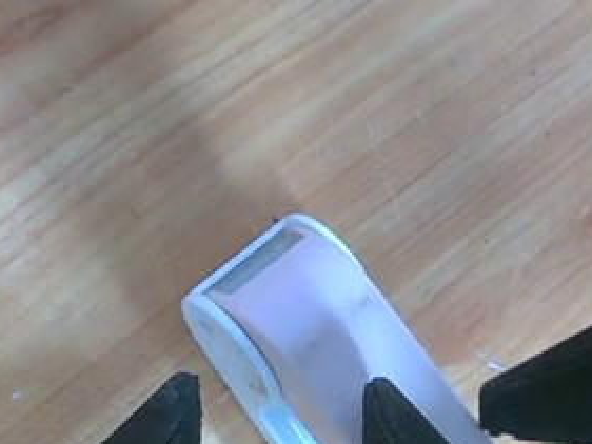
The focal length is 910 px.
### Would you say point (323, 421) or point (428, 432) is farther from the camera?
Point (323, 421).

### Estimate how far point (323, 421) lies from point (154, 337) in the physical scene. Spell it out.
Four centimetres.

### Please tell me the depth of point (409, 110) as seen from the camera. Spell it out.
Twenty centimetres.

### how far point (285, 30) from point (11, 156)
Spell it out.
Six centimetres.

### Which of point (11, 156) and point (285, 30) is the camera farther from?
Point (285, 30).

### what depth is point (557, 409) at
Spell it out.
Fifteen centimetres.

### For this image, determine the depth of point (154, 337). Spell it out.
Seventeen centimetres.

